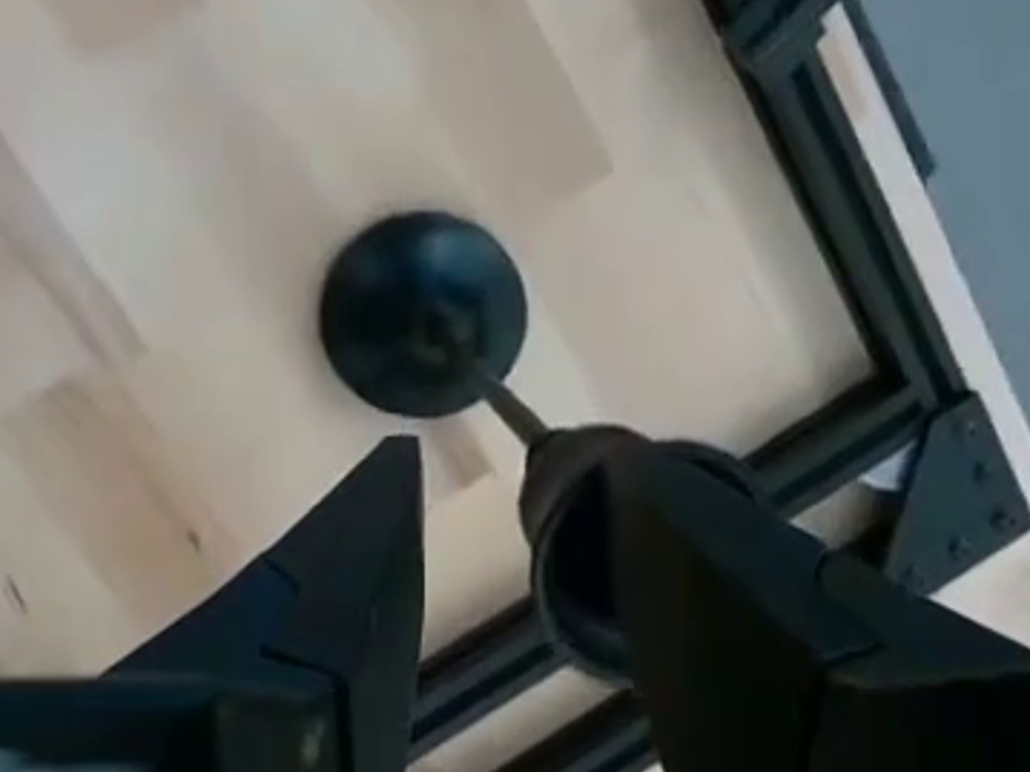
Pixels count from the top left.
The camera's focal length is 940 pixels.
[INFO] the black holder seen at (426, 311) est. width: 6.8 centimetres.
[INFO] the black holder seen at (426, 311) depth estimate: 30.6 centimetres.
